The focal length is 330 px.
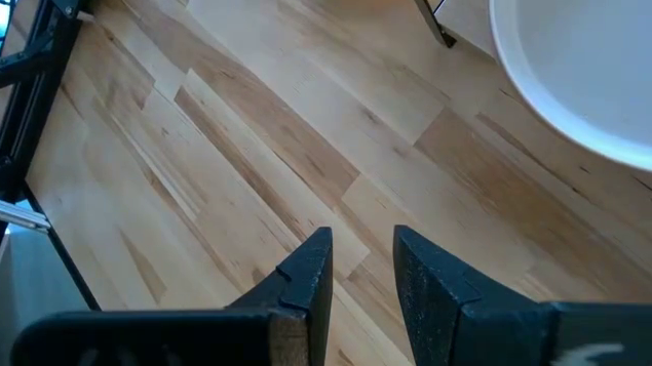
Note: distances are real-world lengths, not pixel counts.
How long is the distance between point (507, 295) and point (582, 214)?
20.1cm

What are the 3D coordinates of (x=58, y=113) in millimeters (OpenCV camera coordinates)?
(-408, -106, 508)

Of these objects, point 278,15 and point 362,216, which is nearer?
point 362,216

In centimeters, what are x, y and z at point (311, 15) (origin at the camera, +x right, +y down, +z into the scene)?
(-1.3, -15.1, 29.9)

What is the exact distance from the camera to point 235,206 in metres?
0.350

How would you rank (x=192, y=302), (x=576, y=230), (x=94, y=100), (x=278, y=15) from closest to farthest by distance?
1. (x=576, y=230)
2. (x=278, y=15)
3. (x=192, y=302)
4. (x=94, y=100)

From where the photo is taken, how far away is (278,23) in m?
0.316

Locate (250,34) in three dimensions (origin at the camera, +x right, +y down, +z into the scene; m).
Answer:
(-0.076, -0.149, 0.333)

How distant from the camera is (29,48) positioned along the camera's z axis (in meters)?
0.461

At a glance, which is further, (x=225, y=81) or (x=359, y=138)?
(x=225, y=81)

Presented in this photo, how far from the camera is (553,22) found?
17.7cm

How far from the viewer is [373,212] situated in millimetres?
280

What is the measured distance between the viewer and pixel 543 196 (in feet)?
0.729

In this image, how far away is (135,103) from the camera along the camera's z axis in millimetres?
421

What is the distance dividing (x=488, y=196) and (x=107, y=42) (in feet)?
1.630

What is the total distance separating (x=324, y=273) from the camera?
0.076 m

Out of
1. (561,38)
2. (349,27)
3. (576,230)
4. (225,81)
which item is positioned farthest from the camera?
(225,81)

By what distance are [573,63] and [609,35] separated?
0.020 meters

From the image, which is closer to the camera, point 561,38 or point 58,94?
point 561,38

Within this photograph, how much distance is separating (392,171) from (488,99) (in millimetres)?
87

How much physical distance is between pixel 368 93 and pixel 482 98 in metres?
0.088

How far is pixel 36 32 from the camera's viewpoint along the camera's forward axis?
1.570ft
